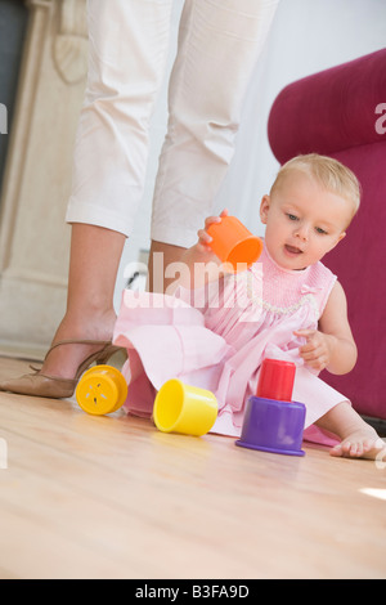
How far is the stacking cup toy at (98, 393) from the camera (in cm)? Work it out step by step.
Endpoints: (75, 390), (127, 390)
Physical span ≈ 6.8 cm
Apparent span = 127 - 75 = 52 px
Focal length ≈ 1890 px
Depth = focal length * physical span / apparent span = 1890 * 6.8 / 52 = 247.2 cm
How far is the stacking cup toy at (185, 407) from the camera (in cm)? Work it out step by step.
Endpoints: (152, 407), (218, 407)
Physical span ≈ 8.2 cm
Apparent span = 218 - 152 = 66 px
Depth = focal length * physical span / apparent span = 1890 * 8.2 / 66 = 234.8 cm
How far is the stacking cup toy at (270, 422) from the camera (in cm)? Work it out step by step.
Endpoints: (235, 443), (304, 452)
Physical span ≈ 8.6 cm
Apparent span = sqrt((304 - 235)^2 + (452 - 443)^2) = 70 px
Depth = focal length * physical span / apparent span = 1890 * 8.6 / 70 = 232.2 cm
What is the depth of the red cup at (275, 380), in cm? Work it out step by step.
Endpoints: (280, 360), (273, 400)
Physical span ≈ 5.1 cm
Apparent span = sqrt((280 - 273)^2 + (400 - 360)^2) = 41 px
Depth = focal length * physical span / apparent span = 1890 * 5.1 / 41 = 235.1 cm
